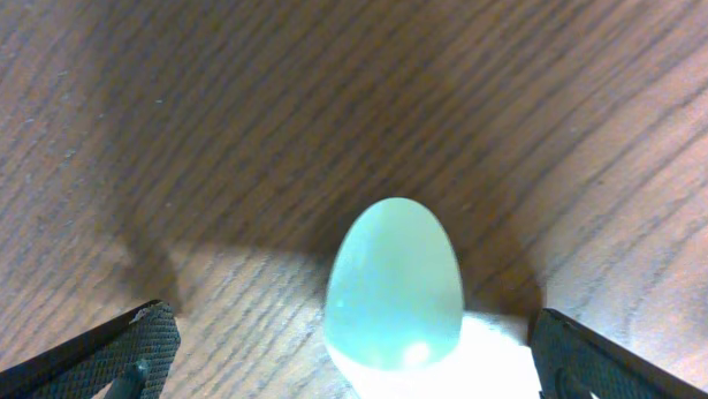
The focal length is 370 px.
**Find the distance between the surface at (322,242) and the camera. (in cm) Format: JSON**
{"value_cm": 9.4}

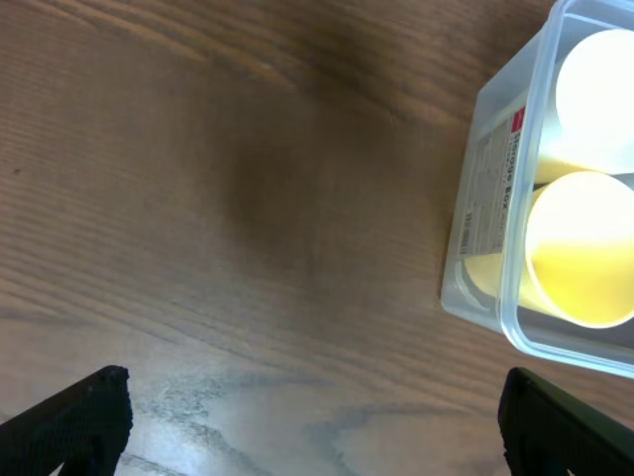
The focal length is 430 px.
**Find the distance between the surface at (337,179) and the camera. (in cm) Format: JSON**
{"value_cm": 28.9}

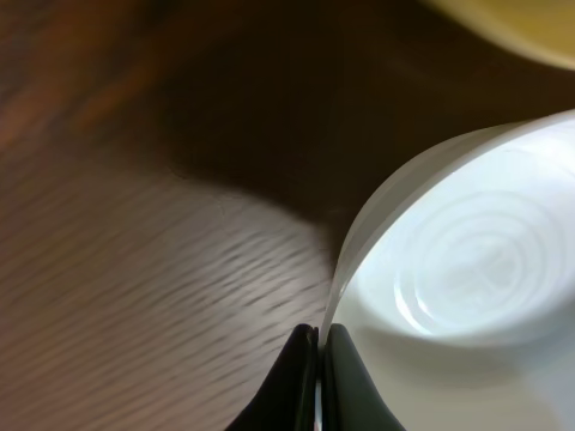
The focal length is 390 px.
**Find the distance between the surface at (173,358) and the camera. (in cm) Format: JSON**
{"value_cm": 14.2}

